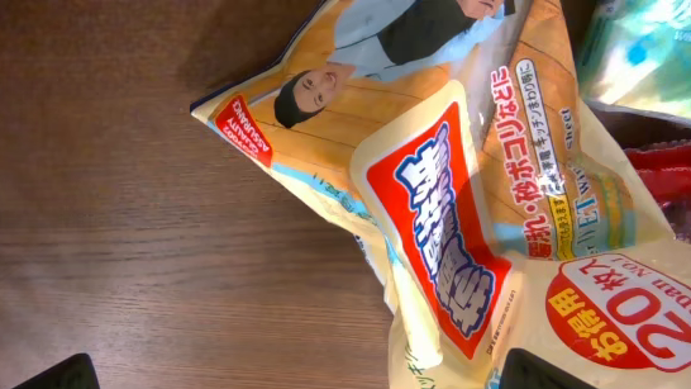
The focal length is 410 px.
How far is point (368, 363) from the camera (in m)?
0.23
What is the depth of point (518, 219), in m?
0.15
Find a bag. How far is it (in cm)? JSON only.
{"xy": [415, 121], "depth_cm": 12.3}
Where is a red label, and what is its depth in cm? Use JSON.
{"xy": [234, 122], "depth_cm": 14.8}
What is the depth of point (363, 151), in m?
0.12
